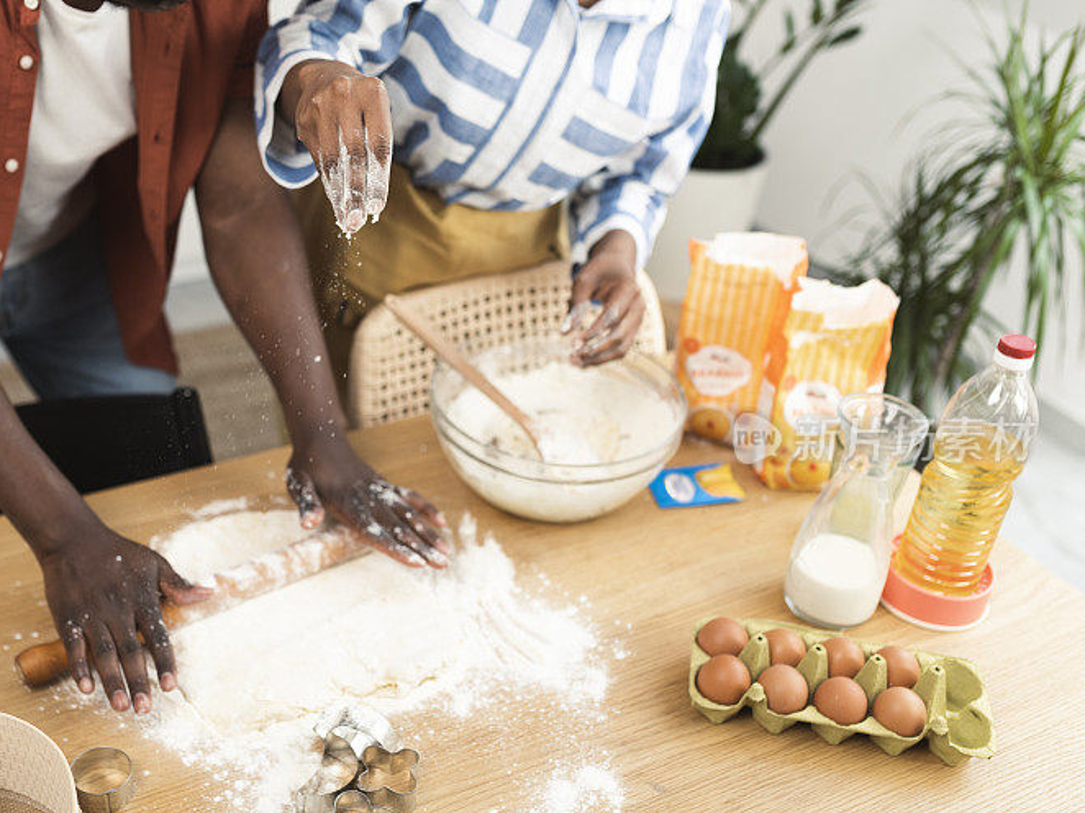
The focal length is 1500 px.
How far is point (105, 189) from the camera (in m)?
1.668
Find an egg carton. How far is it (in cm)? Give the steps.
Location: (936, 690)
Edge pixels: (690, 667), (992, 723)
Size in pixels = sqrt((992 - 690)^2 + (723 - 667)^2) = 307 px
Real size ≈ 24.8 cm
Depth = focal length * real size / size in pixels = 1500 * 24.8 / 307 = 121.2 cm
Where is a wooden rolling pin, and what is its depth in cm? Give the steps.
Location: (223, 599)
Edge pixels: (20, 674), (358, 540)
Size in pixels = sqrt((358 - 20)^2 + (674 - 540)^2) = 364 px
Real size ≈ 32.6 cm
Depth = focal length * real size / size in pixels = 1500 * 32.6 / 364 = 134.3 cm
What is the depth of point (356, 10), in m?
1.374
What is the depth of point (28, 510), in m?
1.299
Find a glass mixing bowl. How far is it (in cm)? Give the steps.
Location: (559, 479)
Edge pixels: (438, 436), (680, 436)
Size in pixels = 680 - 438 = 242 px
Real size ≈ 22.9 cm
Depth = focal length * real size / size in pixels = 1500 * 22.9 / 242 = 141.9 cm
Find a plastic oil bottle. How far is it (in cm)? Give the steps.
Location: (967, 489)
Edge pixels: (925, 623), (1020, 335)
Size in pixels = sqrt((1020 - 925)^2 + (623 - 335)^2) = 303 px
Real size ≈ 26.4 cm
Depth = focal length * real size / size in pixels = 1500 * 26.4 / 303 = 130.7 cm
